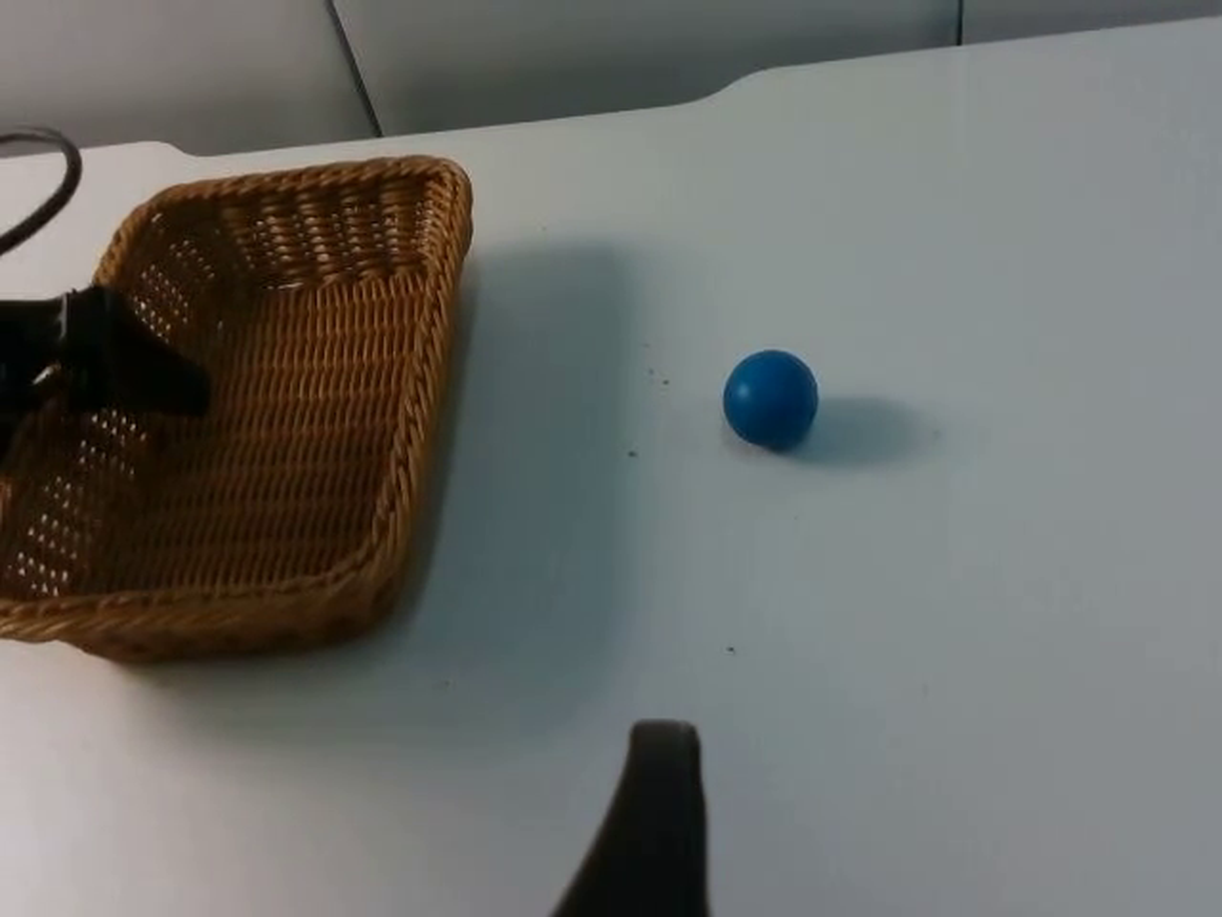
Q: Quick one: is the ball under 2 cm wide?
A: no
